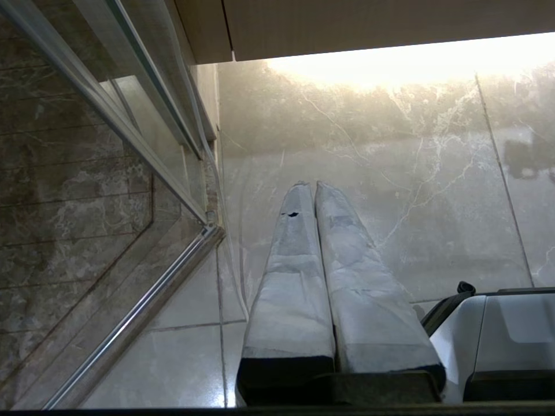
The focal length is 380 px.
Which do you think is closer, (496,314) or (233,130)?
(496,314)

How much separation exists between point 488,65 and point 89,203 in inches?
33.53

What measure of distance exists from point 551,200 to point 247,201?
58.7 centimetres

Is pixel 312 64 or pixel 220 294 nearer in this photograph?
pixel 220 294

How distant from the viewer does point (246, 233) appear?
2.263 feet

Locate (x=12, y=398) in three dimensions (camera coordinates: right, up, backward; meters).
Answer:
(-0.412, -0.297, -0.579)

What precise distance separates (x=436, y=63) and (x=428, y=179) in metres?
0.27

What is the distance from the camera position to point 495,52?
0.81m

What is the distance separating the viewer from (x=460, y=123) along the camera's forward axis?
0.77m

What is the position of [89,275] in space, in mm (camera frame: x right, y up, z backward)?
(-314, -114, -625)

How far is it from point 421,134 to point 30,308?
77.3 cm

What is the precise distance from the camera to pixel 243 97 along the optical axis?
30.39 inches

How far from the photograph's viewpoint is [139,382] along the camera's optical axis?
596mm

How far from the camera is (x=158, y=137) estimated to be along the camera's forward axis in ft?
1.42

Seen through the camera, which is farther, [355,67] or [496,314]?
[355,67]

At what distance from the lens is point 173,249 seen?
636 mm

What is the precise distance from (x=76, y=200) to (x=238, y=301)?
342mm

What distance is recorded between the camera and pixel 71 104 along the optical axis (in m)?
0.68

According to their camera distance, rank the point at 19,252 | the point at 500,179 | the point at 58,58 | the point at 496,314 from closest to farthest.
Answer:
the point at 58,58 < the point at 496,314 < the point at 19,252 < the point at 500,179

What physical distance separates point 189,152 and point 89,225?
0.23m

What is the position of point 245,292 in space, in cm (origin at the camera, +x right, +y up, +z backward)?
(-5.6, -14.7, -65.3)

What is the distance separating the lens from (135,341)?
0.61 m

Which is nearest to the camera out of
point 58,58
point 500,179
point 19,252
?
point 58,58
